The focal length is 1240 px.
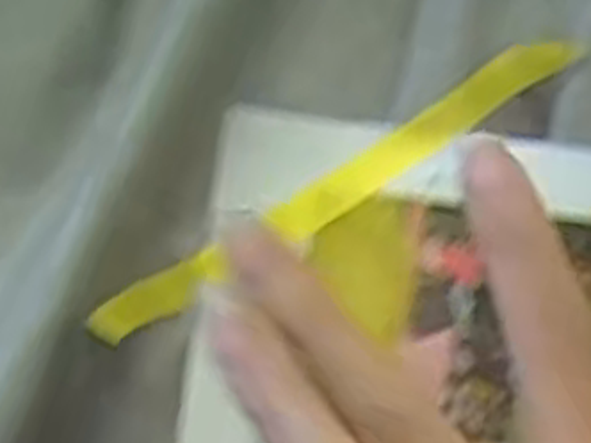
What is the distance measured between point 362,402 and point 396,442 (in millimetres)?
11

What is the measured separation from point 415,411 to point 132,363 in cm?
7.8

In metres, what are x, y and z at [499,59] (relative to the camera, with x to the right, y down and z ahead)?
(0.049, -0.039, 0.295)

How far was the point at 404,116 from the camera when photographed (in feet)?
0.996

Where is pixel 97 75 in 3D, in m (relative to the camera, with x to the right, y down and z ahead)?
(-0.049, -0.036, 0.307)

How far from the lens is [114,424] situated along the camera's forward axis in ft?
1.015

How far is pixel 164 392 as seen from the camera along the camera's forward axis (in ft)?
1.018

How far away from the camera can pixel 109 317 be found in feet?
0.973

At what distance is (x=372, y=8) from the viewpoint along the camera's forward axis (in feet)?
1.030

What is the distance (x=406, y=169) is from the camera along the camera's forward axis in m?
0.300

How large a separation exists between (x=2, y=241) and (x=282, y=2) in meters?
0.089

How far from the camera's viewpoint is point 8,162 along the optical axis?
0.304 m

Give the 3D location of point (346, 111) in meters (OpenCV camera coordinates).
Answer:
(0.013, -0.028, 0.307)

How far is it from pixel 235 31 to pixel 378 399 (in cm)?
9.5

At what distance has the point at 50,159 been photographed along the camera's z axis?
306 millimetres

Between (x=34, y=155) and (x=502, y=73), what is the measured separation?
116 millimetres

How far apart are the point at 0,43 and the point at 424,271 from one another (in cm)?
11.6

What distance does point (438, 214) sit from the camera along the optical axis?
0.979ft
